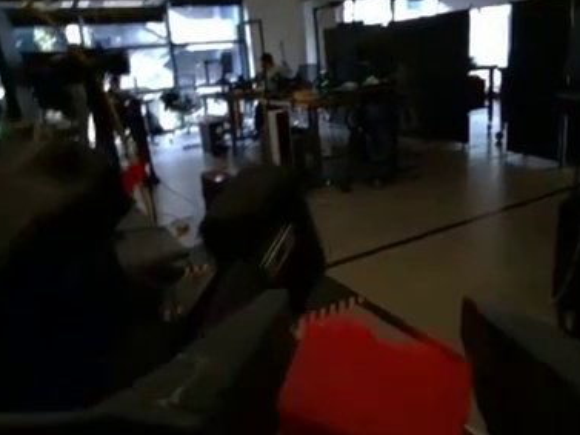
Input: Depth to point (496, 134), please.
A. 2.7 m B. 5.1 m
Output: B
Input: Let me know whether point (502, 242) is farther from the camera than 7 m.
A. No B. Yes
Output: A
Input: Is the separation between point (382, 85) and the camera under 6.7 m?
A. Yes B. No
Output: A
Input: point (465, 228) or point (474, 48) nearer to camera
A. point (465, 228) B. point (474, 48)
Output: A
